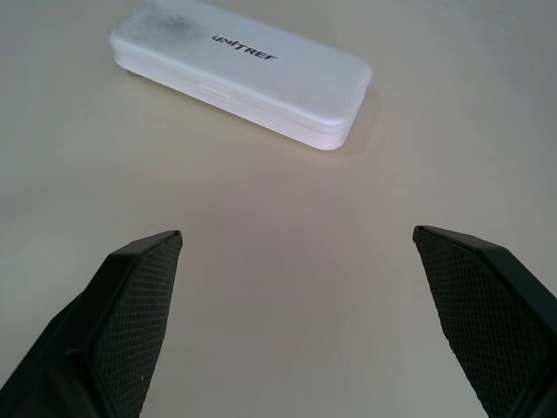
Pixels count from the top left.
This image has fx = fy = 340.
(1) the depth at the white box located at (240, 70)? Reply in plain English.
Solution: It's roughly 0.222 meters from the lens.
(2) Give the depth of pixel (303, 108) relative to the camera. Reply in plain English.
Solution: Maybe 0.212 meters.
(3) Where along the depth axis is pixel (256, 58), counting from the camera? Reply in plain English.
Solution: It's about 0.228 meters away.
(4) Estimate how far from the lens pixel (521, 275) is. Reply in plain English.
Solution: Approximately 0.065 meters.
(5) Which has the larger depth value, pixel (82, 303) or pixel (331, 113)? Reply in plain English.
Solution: Pixel (331, 113) is further away.
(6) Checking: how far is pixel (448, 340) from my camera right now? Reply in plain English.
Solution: That's 0.082 meters.
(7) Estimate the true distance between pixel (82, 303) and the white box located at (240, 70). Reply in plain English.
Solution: They're about 0.195 meters apart.
